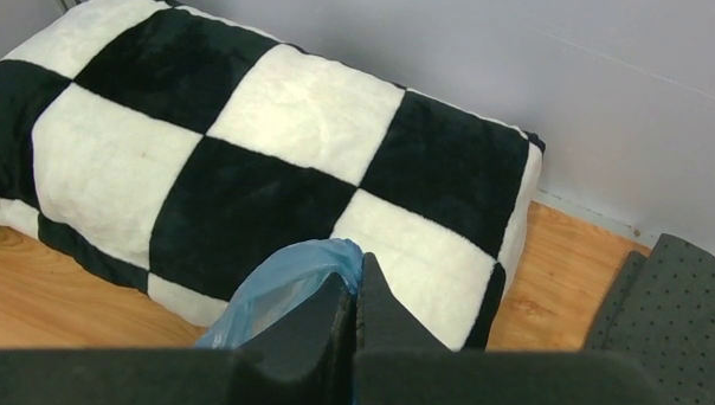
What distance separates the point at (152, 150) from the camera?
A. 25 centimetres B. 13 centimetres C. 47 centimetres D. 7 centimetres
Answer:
C
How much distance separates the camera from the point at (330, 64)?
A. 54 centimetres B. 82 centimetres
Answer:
A
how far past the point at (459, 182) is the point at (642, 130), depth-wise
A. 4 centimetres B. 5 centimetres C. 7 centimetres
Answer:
C
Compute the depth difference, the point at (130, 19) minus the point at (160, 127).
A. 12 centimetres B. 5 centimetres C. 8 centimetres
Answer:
C
